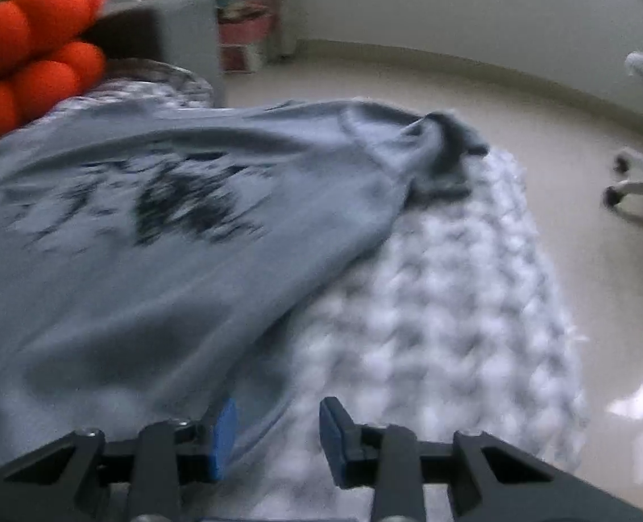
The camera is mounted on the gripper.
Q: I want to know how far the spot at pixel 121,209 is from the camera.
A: Approximately 0.328 m.
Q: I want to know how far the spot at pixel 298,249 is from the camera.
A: Approximately 0.269 m.
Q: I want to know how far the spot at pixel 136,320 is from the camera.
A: Approximately 0.221 m.
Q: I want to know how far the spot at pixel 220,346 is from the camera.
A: Approximately 0.210 m.
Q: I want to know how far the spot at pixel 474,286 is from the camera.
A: Approximately 0.264 m.
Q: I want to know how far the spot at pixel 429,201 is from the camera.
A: Approximately 0.334 m.
